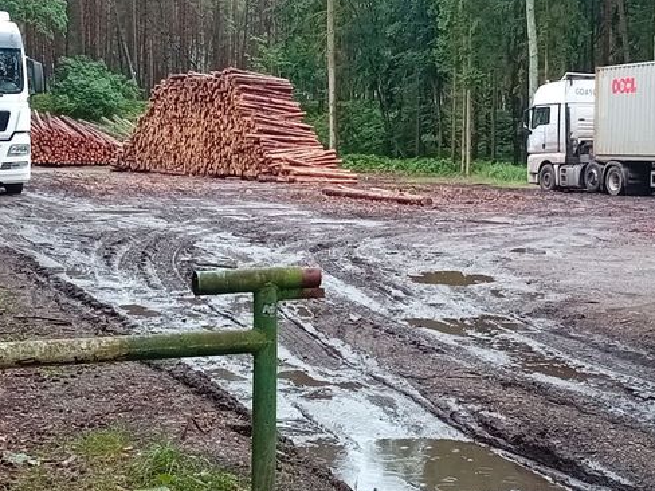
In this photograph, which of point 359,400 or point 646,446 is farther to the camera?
point 359,400

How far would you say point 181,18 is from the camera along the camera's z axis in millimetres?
61490

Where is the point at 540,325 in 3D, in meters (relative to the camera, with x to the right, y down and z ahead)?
(1.91, 0.71, 9.41)

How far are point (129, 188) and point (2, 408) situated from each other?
20409 millimetres

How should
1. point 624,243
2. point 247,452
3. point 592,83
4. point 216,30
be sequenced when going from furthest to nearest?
point 216,30
point 592,83
point 624,243
point 247,452

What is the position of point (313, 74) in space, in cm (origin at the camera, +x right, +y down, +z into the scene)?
(-63, -826, 5145)

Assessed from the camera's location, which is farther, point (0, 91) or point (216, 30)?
point (216, 30)

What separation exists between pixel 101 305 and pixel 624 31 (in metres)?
36.7

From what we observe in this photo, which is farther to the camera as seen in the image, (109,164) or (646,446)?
(109,164)

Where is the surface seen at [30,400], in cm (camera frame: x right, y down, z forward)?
(-167, 87, 629)

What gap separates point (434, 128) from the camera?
51604 millimetres

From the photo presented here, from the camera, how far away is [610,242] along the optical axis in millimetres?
16244

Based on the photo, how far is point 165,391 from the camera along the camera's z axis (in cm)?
672

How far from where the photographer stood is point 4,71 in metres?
20.7

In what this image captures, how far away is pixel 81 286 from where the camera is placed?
10.9 metres

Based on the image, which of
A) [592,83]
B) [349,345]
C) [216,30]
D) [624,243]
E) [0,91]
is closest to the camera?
[349,345]

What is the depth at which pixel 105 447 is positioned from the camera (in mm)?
5341

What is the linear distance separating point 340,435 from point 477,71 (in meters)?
36.8

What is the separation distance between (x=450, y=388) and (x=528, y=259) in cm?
717

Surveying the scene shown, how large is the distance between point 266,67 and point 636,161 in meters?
29.6

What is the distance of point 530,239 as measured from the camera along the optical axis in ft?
54.5

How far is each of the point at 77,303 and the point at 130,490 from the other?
5341 millimetres

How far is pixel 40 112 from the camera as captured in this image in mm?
43810
